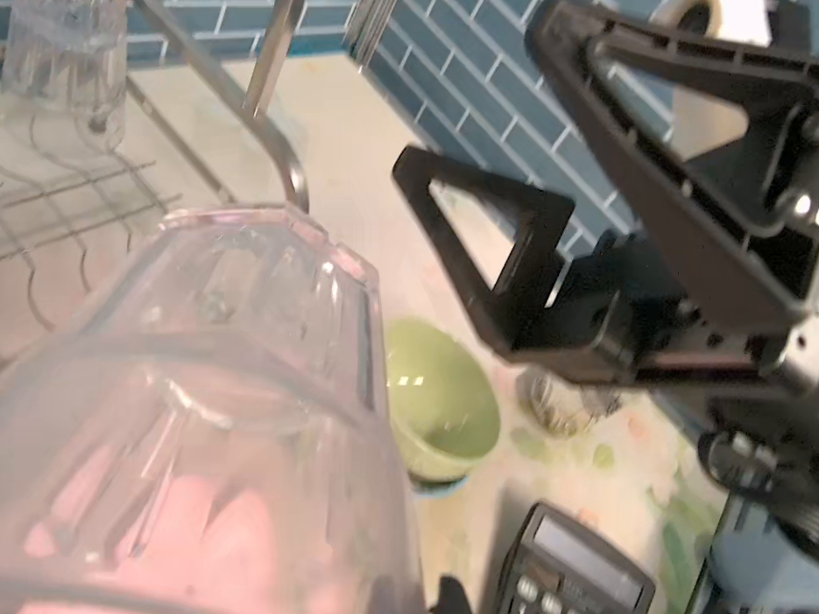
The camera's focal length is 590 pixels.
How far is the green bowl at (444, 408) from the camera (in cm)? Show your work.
Physical size ≈ 10.4 cm
Opposite edges: (437, 330), (451, 480)
Apparent size = √((451 − 437)² + (480 − 330)²) = 151 px
Depth = focal length × physical size ÷ apparent size = 590 × 10.4 ÷ 151 = 40.6 cm
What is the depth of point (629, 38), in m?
0.119
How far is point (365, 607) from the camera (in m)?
0.148
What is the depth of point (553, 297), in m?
0.222
